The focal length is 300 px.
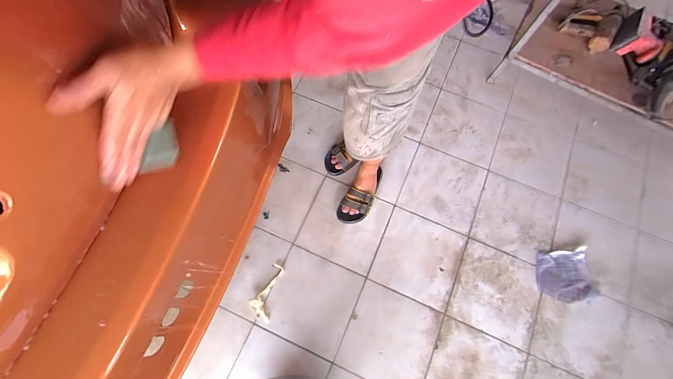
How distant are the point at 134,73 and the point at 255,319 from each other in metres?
0.89

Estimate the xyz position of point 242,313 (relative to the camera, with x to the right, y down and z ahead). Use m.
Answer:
(-0.323, 0.427, 1.017)

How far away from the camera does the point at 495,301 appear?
106.1 cm

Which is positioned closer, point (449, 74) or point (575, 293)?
point (575, 293)

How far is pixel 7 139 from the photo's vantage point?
0.29 metres

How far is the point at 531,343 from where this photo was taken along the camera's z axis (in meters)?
1.02

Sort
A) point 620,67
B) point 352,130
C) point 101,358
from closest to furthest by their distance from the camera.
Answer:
point 101,358, point 352,130, point 620,67

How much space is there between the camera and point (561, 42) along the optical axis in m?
1.19

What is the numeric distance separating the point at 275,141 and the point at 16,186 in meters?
0.54

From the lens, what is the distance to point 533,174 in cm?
126.6

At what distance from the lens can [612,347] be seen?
103.1cm

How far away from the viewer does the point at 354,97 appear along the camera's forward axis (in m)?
0.62

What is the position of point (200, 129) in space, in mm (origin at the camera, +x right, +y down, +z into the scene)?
(-230, -102, 500)

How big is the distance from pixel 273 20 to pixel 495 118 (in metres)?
1.24

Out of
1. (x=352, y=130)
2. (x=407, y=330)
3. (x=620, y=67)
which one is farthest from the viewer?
(x=620, y=67)

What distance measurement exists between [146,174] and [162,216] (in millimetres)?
69

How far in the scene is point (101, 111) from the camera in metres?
0.37

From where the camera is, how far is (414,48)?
276 mm

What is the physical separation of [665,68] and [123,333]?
1833 mm

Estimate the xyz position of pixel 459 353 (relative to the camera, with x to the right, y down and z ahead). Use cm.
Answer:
(42.1, 56.1, 100.8)

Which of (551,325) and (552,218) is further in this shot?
(552,218)

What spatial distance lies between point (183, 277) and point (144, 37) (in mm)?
382

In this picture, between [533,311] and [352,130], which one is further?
[533,311]
